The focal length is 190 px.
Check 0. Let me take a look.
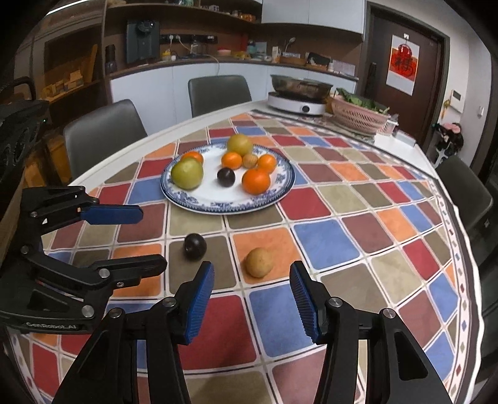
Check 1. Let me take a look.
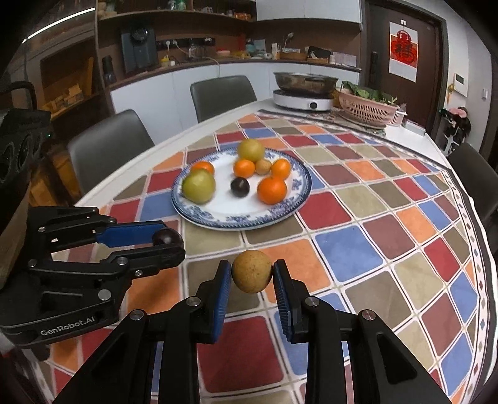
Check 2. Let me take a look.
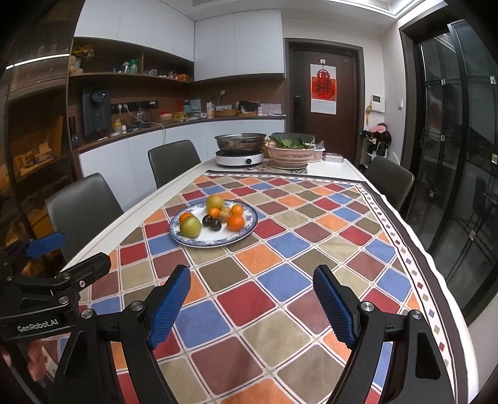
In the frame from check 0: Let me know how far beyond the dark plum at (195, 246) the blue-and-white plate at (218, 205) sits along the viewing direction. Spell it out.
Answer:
six centimetres
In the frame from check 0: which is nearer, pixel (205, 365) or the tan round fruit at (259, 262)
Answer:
pixel (205, 365)
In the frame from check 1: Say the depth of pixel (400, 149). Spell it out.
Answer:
forty-one centimetres
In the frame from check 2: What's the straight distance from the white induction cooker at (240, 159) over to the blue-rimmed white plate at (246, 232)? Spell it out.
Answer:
fifty-three centimetres
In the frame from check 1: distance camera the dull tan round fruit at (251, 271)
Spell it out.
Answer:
eleven centimetres
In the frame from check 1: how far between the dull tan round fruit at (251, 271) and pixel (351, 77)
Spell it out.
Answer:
one hundred eighty-five centimetres
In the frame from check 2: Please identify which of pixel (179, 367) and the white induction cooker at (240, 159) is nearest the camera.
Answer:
pixel (179, 367)
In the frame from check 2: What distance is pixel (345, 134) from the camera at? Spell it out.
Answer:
two hundred nine centimetres
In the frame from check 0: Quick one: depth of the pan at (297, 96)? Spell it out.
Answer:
sixty centimetres
